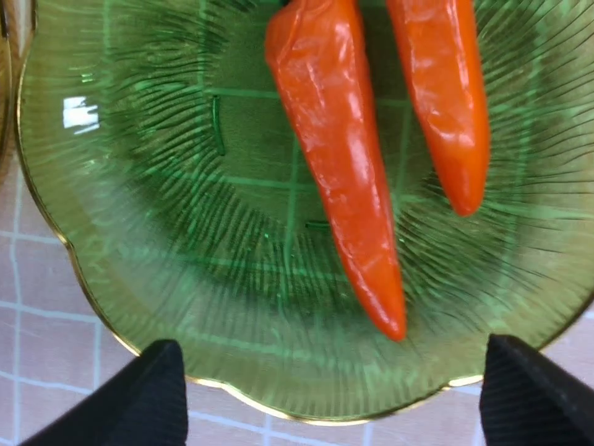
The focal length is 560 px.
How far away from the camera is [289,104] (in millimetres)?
216

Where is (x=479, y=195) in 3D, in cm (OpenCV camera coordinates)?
(7.4, -1.1, 22.6)

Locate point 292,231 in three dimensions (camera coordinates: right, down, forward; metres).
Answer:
(-0.002, 0.004, 0.262)

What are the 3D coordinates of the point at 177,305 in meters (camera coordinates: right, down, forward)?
(-0.055, 0.038, 0.260)

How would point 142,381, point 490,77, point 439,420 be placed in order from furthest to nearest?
point 439,420 → point 490,77 → point 142,381

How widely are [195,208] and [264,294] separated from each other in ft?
0.173

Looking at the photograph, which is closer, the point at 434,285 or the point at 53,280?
the point at 434,285

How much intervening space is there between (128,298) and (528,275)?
172 mm

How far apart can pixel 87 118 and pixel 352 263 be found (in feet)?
0.434

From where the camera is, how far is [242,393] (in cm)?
24.1

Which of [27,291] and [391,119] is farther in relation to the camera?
[27,291]

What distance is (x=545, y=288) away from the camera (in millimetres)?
217

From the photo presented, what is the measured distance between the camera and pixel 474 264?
0.791 ft

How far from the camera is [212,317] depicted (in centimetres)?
26.2

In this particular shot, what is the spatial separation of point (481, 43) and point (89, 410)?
20.3 centimetres

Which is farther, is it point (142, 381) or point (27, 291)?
point (27, 291)

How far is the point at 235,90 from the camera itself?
25.8 centimetres

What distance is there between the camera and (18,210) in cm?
29.4

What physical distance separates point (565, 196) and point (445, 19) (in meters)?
0.085

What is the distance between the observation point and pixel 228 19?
0.253 meters

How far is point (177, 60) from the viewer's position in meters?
0.260

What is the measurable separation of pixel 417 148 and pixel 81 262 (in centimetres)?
15.3

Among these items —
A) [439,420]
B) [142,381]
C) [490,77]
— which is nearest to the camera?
[142,381]
